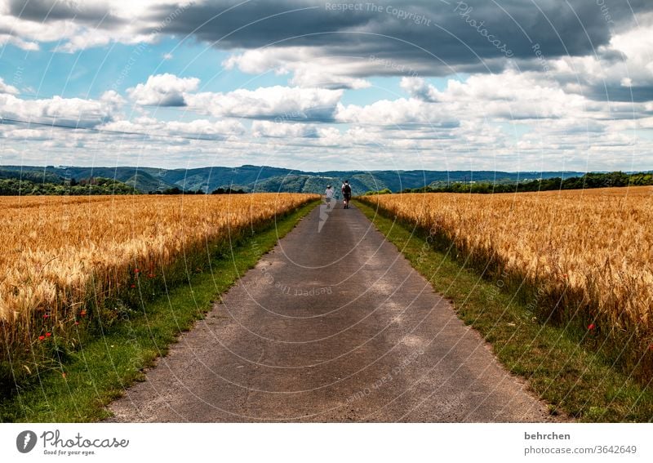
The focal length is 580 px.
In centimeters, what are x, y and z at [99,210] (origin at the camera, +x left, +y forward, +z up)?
(1266, 3238, 119)

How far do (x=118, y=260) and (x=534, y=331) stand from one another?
877 cm

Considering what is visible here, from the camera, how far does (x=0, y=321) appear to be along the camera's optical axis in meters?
8.26

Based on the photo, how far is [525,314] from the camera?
11.9 m

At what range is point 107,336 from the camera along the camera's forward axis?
10.6 m

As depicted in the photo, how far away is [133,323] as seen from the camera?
11469 mm

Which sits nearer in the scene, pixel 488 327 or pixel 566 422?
pixel 566 422

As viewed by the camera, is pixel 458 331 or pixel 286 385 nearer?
pixel 286 385

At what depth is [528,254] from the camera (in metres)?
13.5

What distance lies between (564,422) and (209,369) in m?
5.04

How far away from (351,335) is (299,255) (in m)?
11.6

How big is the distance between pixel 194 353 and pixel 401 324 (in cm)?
422

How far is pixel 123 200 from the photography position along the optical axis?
2489 inches

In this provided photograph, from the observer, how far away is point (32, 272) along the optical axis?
34.1 ft

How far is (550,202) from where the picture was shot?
41.9 metres

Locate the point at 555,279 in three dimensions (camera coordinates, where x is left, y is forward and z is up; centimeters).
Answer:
(-448, 1134, -94)

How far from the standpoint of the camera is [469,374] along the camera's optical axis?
339 inches

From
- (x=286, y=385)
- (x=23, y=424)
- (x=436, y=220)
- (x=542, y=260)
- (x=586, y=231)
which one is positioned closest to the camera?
(x=23, y=424)

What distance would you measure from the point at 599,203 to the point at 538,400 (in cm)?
3717

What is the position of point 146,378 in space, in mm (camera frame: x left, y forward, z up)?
(2643, 8508, -2158)

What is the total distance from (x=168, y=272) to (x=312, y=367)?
7.74m

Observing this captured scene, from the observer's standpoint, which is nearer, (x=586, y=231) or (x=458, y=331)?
(x=458, y=331)

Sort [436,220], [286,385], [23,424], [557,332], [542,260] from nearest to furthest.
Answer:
[23,424] → [286,385] → [557,332] → [542,260] → [436,220]
